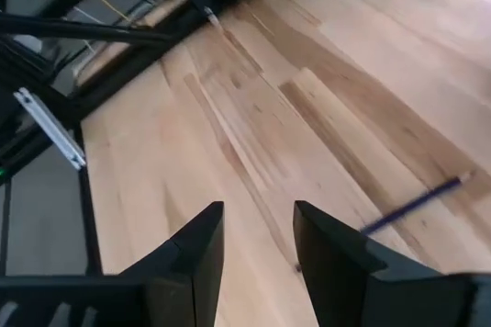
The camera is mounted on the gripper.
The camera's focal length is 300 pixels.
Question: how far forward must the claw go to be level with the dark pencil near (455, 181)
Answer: around 13.6 cm

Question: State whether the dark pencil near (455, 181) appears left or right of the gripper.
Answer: right

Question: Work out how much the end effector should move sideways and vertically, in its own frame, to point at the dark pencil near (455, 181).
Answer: 18.0 cm right and 4.9 cm down

